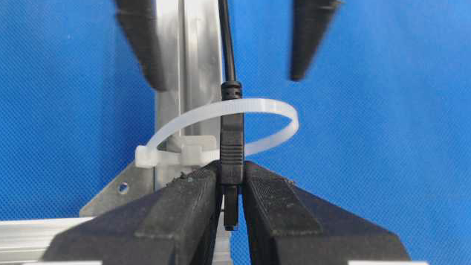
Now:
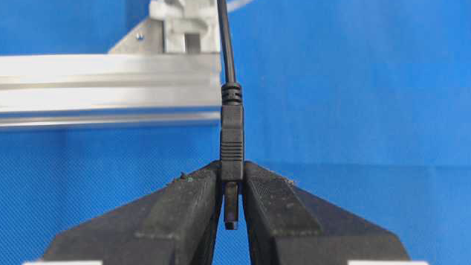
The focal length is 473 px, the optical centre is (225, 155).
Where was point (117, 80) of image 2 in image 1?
hidden
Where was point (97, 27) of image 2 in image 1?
[74, 160]
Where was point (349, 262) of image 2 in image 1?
on the gripper
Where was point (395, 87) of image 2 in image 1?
[461, 234]
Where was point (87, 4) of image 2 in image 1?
[63, 129]
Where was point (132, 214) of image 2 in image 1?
on the gripper
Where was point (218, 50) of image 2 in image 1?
hidden
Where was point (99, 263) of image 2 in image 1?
on the gripper
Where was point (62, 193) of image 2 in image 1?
out of view
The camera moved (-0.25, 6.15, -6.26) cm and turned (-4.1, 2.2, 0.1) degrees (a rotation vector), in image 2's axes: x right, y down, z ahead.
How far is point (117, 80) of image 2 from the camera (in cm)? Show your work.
In image 1: hidden, so can't triangulate
Estimated depth ≈ 23.9 cm
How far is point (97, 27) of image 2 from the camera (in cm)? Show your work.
In image 1: (74, 160)
Lens distortion: small
Without the rotation = (74, 160) rotated by (4.1, -2.2, -0.1) degrees = (53, 126)
Disparity in y = 126 − 27 = 99 px
Pixels from centre = 126 − 155 = -29 px
Depth = (focal length × move down − pixels from centre × move ahead) / disparity = (473 × 6.15 − (-29) × (-6.26)) / 99 = (2908.95 − 181.54) / 99 = 2727.41 / 99 = 27.5 cm
